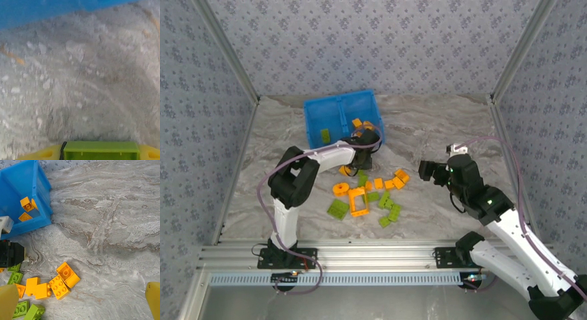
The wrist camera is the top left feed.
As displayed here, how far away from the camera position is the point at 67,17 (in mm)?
93

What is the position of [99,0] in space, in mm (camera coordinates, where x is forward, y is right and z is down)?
(66, 6, -26)

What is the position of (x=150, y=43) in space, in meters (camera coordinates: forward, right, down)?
(0.089, 0.032, -0.017)

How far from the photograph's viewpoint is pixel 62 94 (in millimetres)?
95

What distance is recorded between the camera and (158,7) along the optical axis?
0.286 feet

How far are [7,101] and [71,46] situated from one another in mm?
41

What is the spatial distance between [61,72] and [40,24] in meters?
0.02

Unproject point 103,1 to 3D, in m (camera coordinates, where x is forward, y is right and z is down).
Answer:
(0.066, 0.008, -0.026)

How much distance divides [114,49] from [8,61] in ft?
0.17

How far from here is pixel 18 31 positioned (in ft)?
0.32

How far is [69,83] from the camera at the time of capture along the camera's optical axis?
95 mm

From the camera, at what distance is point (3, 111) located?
99 mm

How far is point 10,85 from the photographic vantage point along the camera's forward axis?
0.322ft

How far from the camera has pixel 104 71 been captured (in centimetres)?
9.2

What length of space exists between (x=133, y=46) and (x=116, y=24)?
1.3 cm

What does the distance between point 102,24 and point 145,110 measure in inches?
1.77

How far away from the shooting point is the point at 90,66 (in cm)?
9.3
